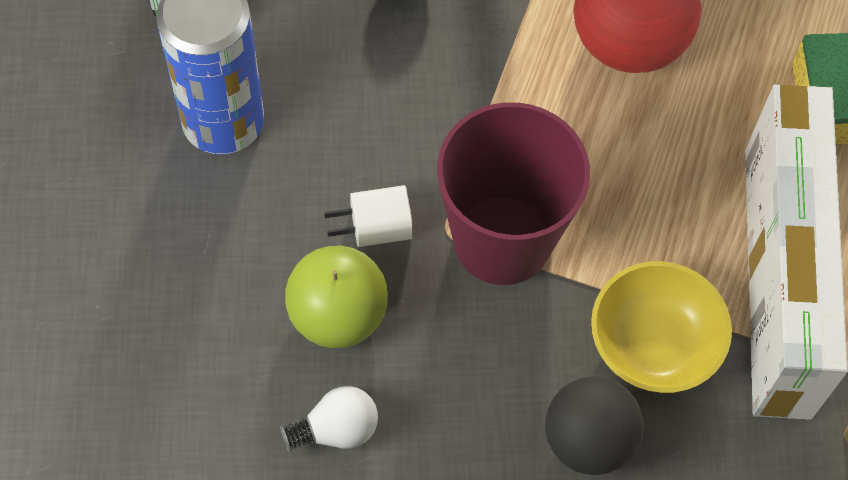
How far away from the viewer does pixel [139, 298] sit? Use mm. Answer in JSON. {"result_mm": 1024}
What's the range from the camera to pixel [257, 2]? Use mm. Answer in JSON. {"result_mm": 1111}
What is the distance between the camera and the box near [794, 254]? Use mm. Answer in JSON. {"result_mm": 947}
i need the depth for the bowl near [661, 326]
Use mm. Answer in JSON. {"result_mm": 1017}
Tell me how far into the scene the cup near [510, 188] sits, measured from the camera. Use mm. Answer in JSON. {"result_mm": 1041}
what is distance of the ball near [594, 425] to the camera
Use mm. Answer in JSON. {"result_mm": 939}
Please give distance of the ball near [594, 425] from pixel [49, 233]. Use mm. Answer in JSON. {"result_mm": 361}
